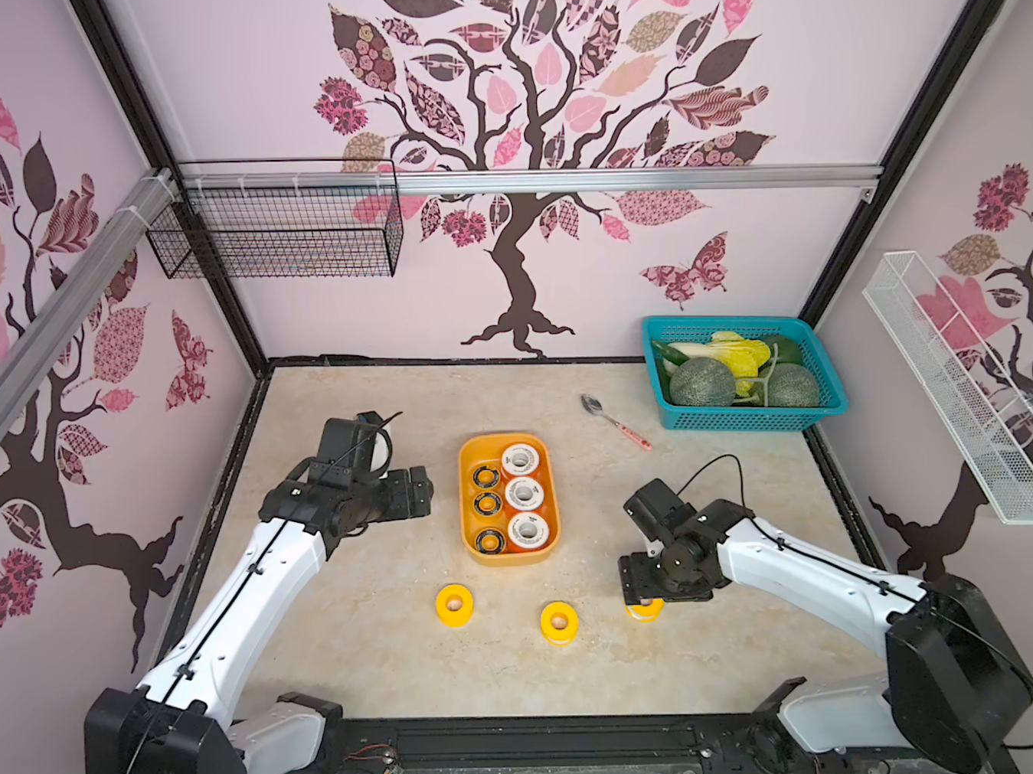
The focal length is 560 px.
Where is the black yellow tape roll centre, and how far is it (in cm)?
(492, 540), 94.6 cm
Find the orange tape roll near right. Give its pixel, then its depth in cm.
(526, 530), 92.9 cm
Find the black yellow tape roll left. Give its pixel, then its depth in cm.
(487, 504), 100.2 cm
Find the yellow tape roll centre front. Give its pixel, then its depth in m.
(566, 635), 0.848 m
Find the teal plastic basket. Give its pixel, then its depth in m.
(707, 372), 1.027 m
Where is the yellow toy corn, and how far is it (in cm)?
(745, 358), 110.9 cm
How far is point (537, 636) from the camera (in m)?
0.855
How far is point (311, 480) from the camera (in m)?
0.618
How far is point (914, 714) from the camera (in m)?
0.447
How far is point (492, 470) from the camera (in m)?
1.030
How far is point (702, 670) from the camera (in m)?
0.828
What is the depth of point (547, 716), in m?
0.785
